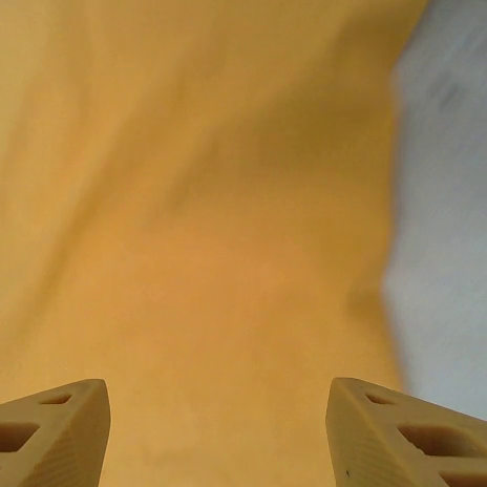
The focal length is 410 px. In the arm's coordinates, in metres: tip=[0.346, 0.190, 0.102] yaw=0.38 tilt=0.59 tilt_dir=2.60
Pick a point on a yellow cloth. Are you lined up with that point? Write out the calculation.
Yellow cloth: pixel (138, 191)
Spot straight below the gripper: (299, 327)
Gap right in the image ≈ -0.080 m
Gap up in the image ≈ 0.062 m
Image right, in the arm's axes = (cos(yaw), sin(yaw)) = (cos(0.38), sin(0.38)) = (0.929, 0.371)
Image up, in the arm's axes = (-sin(yaw), cos(yaw)) = (-0.371, 0.929)
Move = gap right * image right + gap up * image up = -0.080 * (0.929, 0.371) + 0.062 * (-0.371, 0.929) = (-0.097, 0.028) m
New position = tip + move = (0.346, 0.190) + (-0.097, 0.028) = (0.249, 0.218) m
Distance to move = sqrt((-0.097)^2 + 0.028^2) = 0.101 m
Lined up (within 0.02 m)? 0.101 >= 0.02, so no
